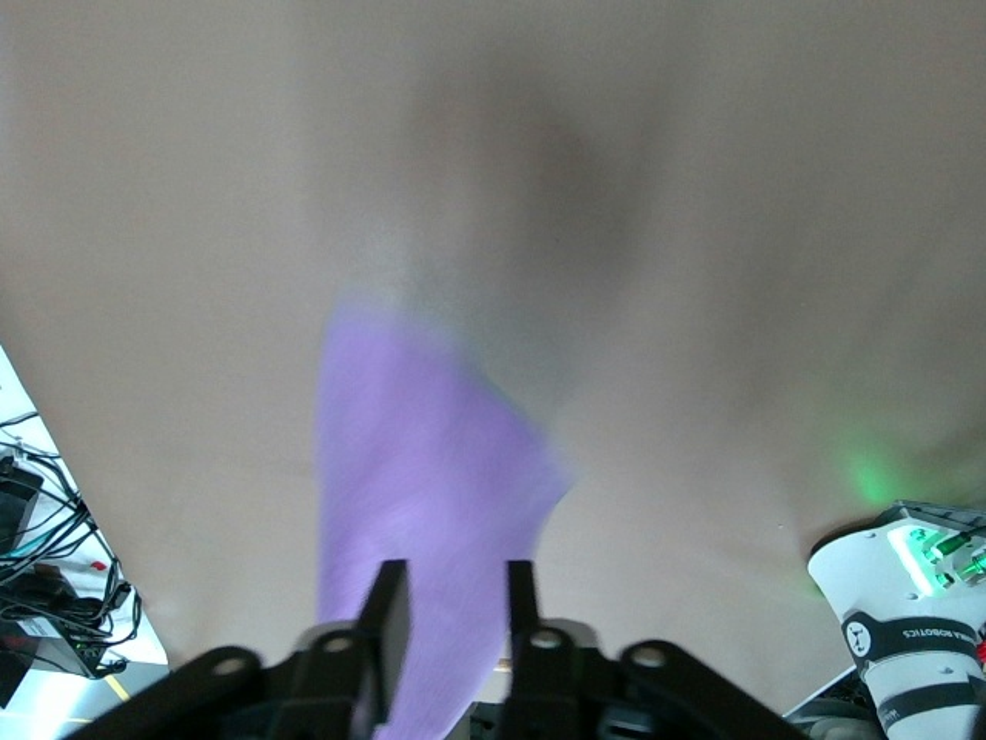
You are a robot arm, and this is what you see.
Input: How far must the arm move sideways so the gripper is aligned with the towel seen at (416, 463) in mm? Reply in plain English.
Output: The lateral offset of the towel seen at (416, 463) from the gripper fingertips is 31 millimetres left.
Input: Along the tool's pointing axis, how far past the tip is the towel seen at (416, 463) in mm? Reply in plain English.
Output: To be level with the towel seen at (416, 463), the gripper must still advance 160 millimetres.
